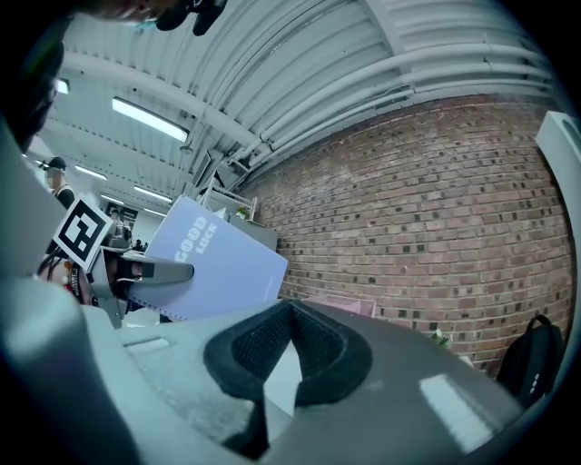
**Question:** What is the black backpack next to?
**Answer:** The black backpack is next to the brick wall.

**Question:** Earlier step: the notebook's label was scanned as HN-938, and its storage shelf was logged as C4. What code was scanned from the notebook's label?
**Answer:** The code scanned from the notebook's label was HN-938.

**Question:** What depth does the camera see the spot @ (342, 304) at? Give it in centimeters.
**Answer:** 78.3

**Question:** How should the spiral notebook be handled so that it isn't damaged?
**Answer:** Hold it firmly but gently by the flat cover, without bending the pages or snagging the spiral binding.

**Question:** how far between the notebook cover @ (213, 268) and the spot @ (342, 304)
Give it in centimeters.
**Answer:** 84.3

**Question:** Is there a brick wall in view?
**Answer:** Yes, a brick wall fills much of the right side of the view.

